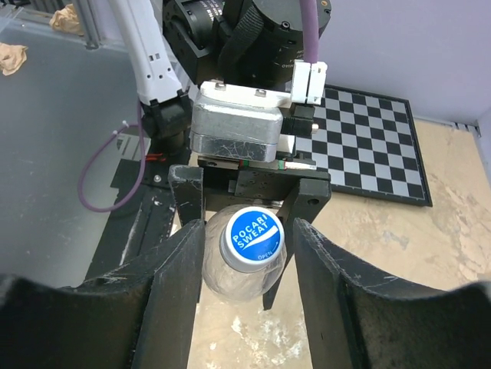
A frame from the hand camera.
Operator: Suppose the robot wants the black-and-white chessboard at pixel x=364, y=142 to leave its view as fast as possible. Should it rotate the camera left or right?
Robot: Left.
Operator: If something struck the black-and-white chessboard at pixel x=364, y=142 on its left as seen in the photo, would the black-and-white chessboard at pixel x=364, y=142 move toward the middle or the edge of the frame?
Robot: The edge.
